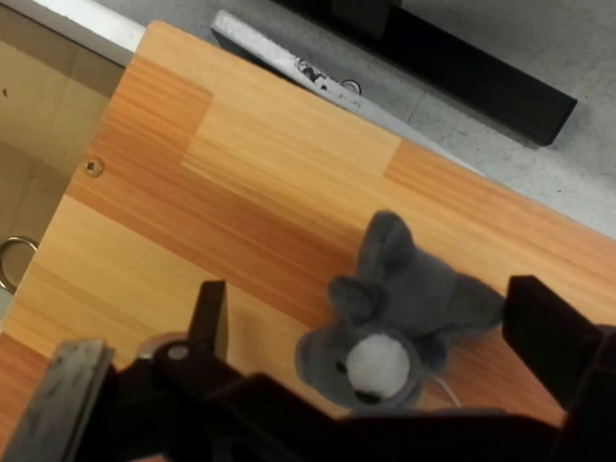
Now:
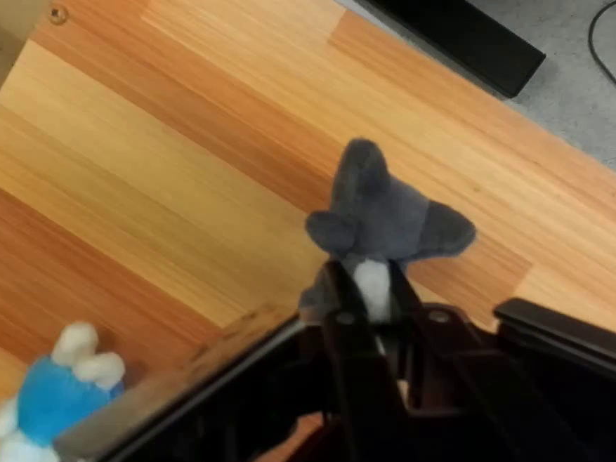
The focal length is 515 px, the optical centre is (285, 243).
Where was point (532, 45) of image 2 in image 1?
[561, 91]
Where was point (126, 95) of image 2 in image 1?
[170, 246]
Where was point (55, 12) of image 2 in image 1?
[91, 166]
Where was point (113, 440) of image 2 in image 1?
on the gripper
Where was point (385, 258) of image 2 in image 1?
moved
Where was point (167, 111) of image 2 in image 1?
[214, 260]
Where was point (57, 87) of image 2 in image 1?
[96, 242]
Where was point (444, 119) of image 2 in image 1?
[524, 248]
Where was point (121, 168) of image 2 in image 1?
[168, 325]
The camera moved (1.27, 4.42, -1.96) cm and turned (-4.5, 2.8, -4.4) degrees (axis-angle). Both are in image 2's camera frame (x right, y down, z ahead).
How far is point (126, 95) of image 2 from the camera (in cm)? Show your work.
In image 1: (170, 246)
Lens distortion: small
Corrected for the turn = (170, 246) rotated by (4.5, -2.8, 4.4) degrees = (145, 195)
Disparity in y = 195 - 95 = 100 px
Pixels from centre = 195 - 243 = -48 px
Depth = (focal length * move down - pixels from centre * move ahead) / disparity = (515 * 4.42 - (-48) * (-1.96)) / 100 = (2276.3 - 94.08) / 100 = 2182.22 / 100 = 21.8 cm
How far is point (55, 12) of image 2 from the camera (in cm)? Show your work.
In image 1: (91, 166)
Lens distortion: small
Corrected for the turn = (91, 166) rotated by (4.5, -2.8, 4.4) degrees = (67, 106)
Disparity in y = 106 - 12 = 94 px
Pixels from centre = 106 - 243 = -137 px
Depth = (focal length * move down - pixels from centre * move ahead) / disparity = (515 * 4.42 - (-137) * (-1.96)) / 94 = (2276.3 - 268.52) / 94 = 2007.78 / 94 = 21.4 cm
